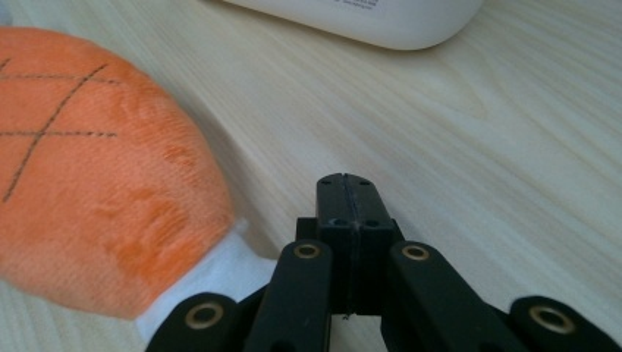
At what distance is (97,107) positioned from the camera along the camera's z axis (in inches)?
3.66

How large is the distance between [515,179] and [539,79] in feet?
0.177

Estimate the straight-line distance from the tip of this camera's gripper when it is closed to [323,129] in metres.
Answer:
0.039

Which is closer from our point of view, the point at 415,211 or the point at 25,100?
the point at 25,100

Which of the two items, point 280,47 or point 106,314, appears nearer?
point 106,314

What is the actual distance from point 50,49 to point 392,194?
0.126 metres

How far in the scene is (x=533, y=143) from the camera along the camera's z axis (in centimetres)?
13.1

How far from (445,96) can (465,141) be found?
24 millimetres

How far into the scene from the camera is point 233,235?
0.092 meters

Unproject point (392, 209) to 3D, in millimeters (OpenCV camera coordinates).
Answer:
(32, 12, 123)

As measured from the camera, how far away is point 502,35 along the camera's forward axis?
0.508ft

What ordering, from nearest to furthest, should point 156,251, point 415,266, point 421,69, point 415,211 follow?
point 415,266, point 156,251, point 415,211, point 421,69

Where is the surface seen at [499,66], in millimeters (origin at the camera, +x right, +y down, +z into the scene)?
(89, -51, 148)

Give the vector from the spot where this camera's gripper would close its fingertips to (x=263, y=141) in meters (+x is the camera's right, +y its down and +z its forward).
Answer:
(-0.029, -0.024, 0.026)

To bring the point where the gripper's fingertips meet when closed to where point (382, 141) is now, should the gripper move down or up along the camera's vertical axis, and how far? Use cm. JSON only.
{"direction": "up", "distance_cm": 2.3}

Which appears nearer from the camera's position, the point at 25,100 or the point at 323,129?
the point at 25,100

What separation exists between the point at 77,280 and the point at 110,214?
0.061ft

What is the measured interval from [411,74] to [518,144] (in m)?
0.055

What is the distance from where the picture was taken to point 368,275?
76mm

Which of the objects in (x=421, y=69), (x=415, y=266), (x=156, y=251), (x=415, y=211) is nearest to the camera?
(x=415, y=266)

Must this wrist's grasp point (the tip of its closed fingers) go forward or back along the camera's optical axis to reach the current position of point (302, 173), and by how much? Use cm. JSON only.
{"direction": "forward", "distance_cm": 1.9}

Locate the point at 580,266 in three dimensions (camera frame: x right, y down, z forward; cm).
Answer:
(9.5, 3.1, 11.1)

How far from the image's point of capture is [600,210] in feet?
0.388

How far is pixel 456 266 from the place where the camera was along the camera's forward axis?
113 mm

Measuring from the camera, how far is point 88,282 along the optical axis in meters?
0.083

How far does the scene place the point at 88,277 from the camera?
0.083 m

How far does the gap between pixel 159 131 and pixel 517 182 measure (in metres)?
0.132
